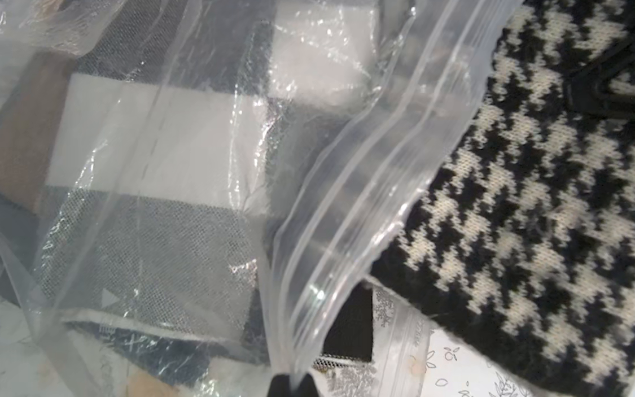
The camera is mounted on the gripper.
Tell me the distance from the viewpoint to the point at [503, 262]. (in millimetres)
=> 186 millimetres
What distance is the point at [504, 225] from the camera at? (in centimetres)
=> 18.9 centimetres
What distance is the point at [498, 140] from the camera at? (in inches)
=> 7.6 inches
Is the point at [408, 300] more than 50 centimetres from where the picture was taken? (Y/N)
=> N
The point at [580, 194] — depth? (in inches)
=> 7.1 inches
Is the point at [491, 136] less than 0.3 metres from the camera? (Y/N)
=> Y
